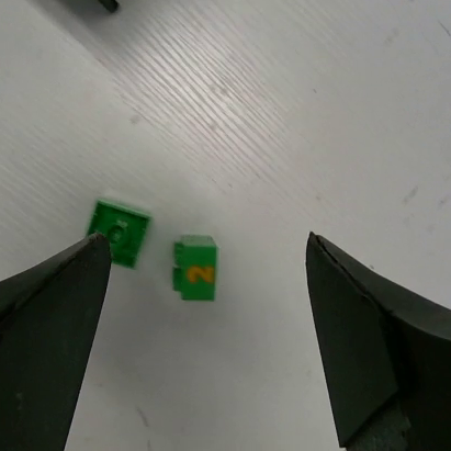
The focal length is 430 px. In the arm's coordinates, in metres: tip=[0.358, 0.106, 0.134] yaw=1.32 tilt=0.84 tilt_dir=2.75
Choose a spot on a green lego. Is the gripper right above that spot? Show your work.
Green lego: at (194, 250)
Going straight down, the gripper lands at: (184, 210)
Error right in the image: about 0.003 m
Error up in the image: about -0.020 m
Image right, in the arm's axes = (cos(yaw), sin(yaw)) = (cos(1.32), sin(1.32)) = (0.248, 0.969)
Image up, in the arm's axes = (-sin(yaw), cos(yaw)) = (-0.969, 0.248)
Move = error right * image right + error up * image up = 0.003 * (0.248, 0.969) + (-0.020) * (-0.969, 0.248) = (0.020, -0.002) m
New position = tip + move = (0.358, 0.106) + (0.020, -0.002) = (0.378, 0.104) m
Distance to move = sqrt(0.020^2 + (-0.002)^2) = 0.02010 m
Lined up (within 0.02 m)? 0.02010 >= 0.02, so no
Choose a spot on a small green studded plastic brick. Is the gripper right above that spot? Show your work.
Small green studded plastic brick: at (123, 223)
Going straight down, the gripper lands at: (184, 210)
Error right in the image: about -0.036 m
Error up in the image: about -0.005 m
Image right, in the arm's axes = (cos(yaw), sin(yaw)) = (cos(1.32), sin(1.32)) = (0.248, 0.969)
Image up, in the arm's axes = (-sin(yaw), cos(yaw)) = (-0.969, 0.248)
Move = error right * image right + error up * image up = -0.036 * (0.248, 0.969) + (-0.005) * (-0.969, 0.248) = (-0.004, -0.036) m
New position = tip + move = (0.358, 0.106) + (-0.004, -0.036) = (0.354, 0.070) m
Distance to move = sqrt((-0.004)^2 + (-0.036)^2) = 0.036 m
Lined up (within 0.02 m)? 0.036 >= 0.02, so no
